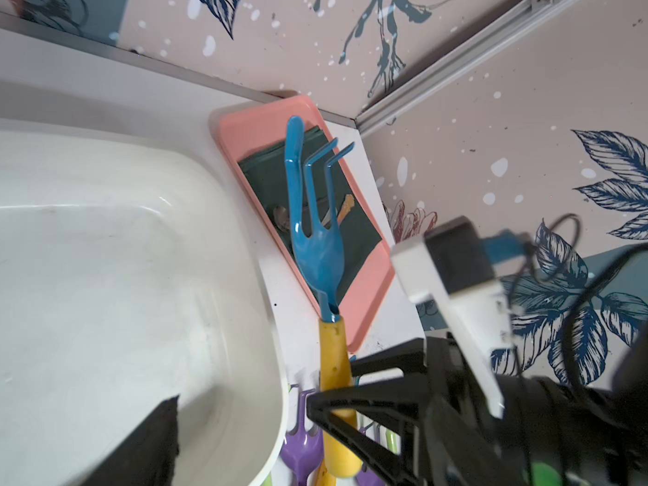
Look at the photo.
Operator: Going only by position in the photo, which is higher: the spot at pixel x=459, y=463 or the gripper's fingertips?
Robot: the gripper's fingertips
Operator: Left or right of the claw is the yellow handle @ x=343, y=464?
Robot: right
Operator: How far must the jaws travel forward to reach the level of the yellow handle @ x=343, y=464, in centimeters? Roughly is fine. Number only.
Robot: 6
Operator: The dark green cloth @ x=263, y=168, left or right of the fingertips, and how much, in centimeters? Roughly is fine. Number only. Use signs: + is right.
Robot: -6
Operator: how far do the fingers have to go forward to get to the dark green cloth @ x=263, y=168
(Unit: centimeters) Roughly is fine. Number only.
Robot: 38
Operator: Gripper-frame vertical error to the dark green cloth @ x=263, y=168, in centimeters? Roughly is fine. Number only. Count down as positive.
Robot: 4
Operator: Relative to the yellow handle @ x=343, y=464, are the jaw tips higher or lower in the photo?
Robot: higher
